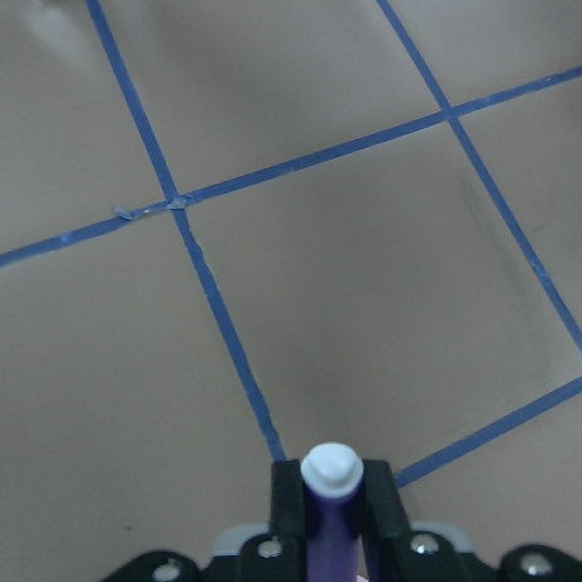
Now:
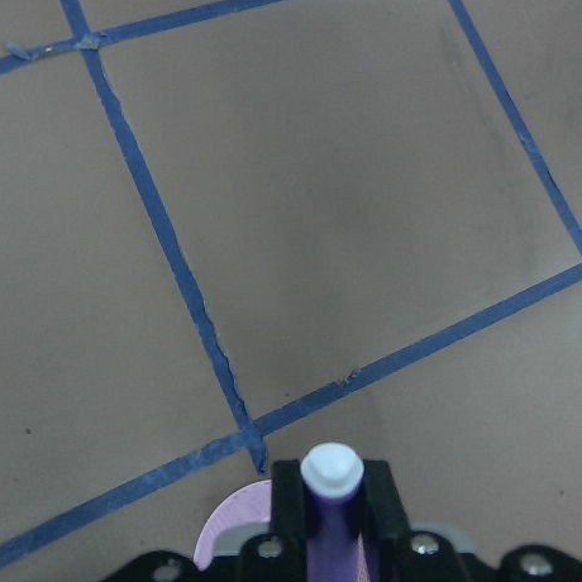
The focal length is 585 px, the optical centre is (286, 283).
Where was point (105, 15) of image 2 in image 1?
[190, 181]
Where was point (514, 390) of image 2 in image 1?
[534, 486]
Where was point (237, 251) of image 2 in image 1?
[297, 370]
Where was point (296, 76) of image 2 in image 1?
[341, 222]
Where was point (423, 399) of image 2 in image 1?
[456, 495]
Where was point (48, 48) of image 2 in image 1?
[146, 210]
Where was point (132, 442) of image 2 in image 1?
[215, 534]
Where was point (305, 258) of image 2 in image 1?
[353, 375]
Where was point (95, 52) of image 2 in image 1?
[182, 211]
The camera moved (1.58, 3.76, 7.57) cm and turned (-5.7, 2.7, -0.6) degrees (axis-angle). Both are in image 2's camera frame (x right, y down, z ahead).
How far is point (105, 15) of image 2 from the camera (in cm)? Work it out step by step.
Same point in image 1: (190, 181)
Lens distortion: small
Without the rotation = (190, 181) rotated by (5.7, -2.7, 0.6) degrees = (160, 117)
Disparity in y = 117 - 15 = 102 px
Pixels from centre = 117 - 283 = -166 px
Depth = (focal length · move down - pixels from centre · move ahead) / disparity = (585 · 3.76 - (-166) · 7.57) / 102 = (2199.6 - (-1256.62)) / 102 = 3456.22 / 102 = 33.9 cm
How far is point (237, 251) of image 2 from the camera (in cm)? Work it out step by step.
Same point in image 1: (297, 370)
Lens distortion: small
Without the rotation = (297, 370) rotated by (5.7, -2.7, 0.6) degrees = (269, 311)
Disparity in y = 311 - 251 = 60 px
Pixels from centre = 311 - 283 = 28 px
Depth = (focal length · move down - pixels from centre · move ahead) / disparity = (585 · 3.76 - 28 · 7.57) / 60 = (2199.6 - 211.96) / 60 = 1987.64 / 60 = 33.1 cm
